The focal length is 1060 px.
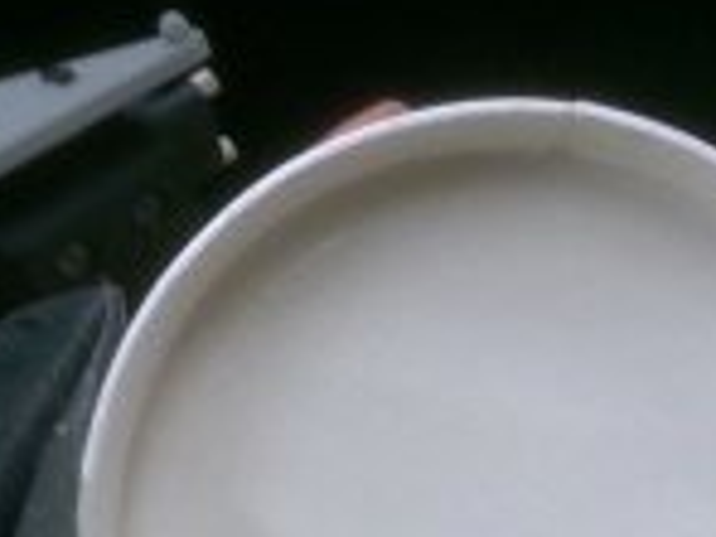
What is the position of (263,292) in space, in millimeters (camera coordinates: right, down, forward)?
(-8, 2, 85)

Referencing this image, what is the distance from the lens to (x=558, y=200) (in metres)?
0.088

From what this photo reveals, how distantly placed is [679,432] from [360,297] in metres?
0.028

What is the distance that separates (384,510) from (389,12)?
33.06 inches

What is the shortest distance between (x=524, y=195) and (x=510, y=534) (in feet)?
0.091

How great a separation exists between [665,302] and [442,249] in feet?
0.062

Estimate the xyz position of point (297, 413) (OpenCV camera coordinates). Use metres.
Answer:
(-0.005, 0.011, 0.083)

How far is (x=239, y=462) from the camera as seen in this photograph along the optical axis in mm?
81

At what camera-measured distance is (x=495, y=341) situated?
86mm

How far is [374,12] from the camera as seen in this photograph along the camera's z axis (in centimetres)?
88.8

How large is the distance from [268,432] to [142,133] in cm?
15.3

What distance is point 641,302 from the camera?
8.6 centimetres

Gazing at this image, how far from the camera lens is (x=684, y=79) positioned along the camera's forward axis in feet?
2.973

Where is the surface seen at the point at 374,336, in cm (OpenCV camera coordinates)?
(0.1, 0.6, 8.6)

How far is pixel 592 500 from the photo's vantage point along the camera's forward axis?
0.083m

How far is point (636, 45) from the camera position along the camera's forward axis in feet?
2.943

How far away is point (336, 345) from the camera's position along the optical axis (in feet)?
0.279
